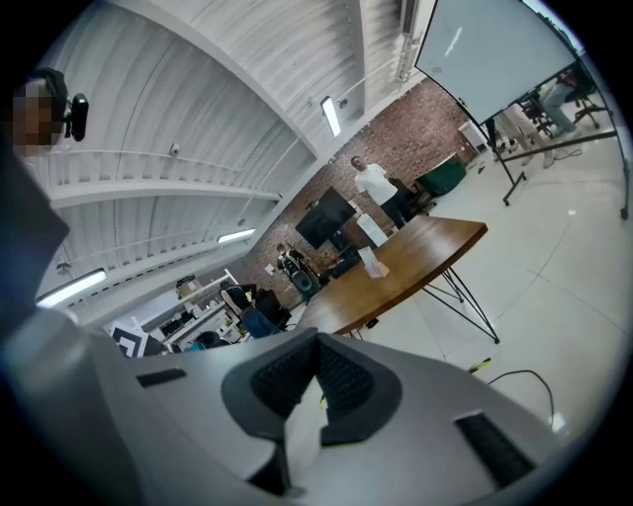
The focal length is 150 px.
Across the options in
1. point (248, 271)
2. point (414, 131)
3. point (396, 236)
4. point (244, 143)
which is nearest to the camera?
point (396, 236)

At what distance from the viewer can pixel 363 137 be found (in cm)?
309.9

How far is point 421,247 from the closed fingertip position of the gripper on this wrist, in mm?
615

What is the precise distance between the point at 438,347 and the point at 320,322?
86.2 centimetres

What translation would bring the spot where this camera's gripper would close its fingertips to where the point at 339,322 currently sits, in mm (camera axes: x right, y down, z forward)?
(107, 235, 448)

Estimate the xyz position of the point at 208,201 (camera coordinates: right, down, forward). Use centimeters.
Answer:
(-187.4, -86.6, 224.3)

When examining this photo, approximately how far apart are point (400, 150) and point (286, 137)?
104.81 inches

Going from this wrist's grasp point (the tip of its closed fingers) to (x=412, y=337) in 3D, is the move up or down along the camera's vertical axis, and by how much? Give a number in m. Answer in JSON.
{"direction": "down", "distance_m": 0.649}

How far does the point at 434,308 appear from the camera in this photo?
3.312ft

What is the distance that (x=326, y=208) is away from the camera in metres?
2.886

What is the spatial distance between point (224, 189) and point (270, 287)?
3.430m

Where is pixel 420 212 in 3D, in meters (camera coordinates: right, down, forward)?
(2.348, -0.823, 2.850)

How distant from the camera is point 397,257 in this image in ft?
2.099

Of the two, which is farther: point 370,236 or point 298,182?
point 298,182

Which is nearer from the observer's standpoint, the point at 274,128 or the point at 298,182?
the point at 274,128

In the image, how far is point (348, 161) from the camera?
10.938 feet

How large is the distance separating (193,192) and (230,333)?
8.762 feet

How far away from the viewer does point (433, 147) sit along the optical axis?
2.644 meters

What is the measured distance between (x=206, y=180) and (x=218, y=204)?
0.706 m

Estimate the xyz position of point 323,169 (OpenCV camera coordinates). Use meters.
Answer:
(0.239, -2.061, 3.539)

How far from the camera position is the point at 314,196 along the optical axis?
147.53 inches

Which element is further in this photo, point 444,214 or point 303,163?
point 303,163

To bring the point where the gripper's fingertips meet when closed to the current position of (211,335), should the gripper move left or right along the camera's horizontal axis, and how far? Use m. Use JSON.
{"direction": "left", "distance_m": 0.926}

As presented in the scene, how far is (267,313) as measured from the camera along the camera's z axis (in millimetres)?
2668

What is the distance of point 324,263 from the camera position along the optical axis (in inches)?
147.27

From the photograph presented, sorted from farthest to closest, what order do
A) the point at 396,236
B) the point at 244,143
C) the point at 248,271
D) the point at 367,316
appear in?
the point at 248,271
the point at 244,143
the point at 396,236
the point at 367,316

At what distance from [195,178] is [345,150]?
329.8cm
